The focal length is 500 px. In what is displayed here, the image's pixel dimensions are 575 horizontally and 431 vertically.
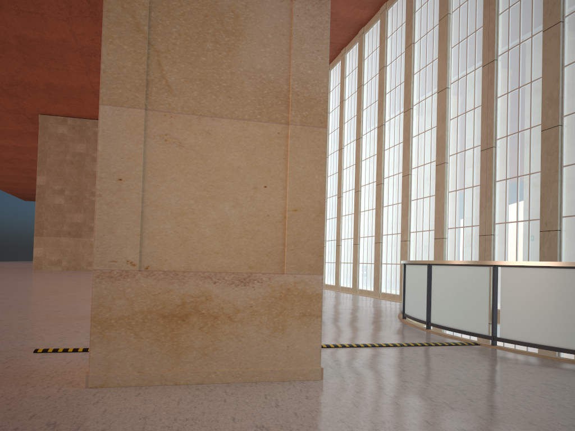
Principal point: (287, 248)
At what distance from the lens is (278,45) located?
271 inches

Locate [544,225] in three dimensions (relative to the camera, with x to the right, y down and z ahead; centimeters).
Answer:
(880, -76, 1698)

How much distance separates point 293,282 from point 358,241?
2600 centimetres

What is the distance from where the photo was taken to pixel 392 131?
2853cm

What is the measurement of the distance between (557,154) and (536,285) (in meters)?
9.13

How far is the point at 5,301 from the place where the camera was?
1693 centimetres

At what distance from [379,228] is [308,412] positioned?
2479 cm

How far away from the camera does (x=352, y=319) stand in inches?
578

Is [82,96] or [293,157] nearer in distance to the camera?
[293,157]

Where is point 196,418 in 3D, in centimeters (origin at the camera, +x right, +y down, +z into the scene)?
(-93, 173, 505)

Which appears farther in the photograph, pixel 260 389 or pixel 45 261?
pixel 45 261

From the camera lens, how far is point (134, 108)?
6326 millimetres

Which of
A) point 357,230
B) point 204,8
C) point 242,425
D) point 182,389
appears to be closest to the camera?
point 242,425

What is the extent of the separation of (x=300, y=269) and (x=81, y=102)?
5098cm

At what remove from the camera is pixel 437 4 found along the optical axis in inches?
959

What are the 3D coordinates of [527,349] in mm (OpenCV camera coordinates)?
(8557, 3613, 17712)

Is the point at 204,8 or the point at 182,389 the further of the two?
the point at 204,8

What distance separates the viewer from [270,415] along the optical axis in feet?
17.2

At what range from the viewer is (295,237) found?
685cm

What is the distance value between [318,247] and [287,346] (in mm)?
1422

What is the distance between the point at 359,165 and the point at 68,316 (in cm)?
2334

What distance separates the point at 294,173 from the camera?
687cm

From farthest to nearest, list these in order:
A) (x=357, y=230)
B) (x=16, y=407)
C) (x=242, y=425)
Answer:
(x=357, y=230), (x=16, y=407), (x=242, y=425)
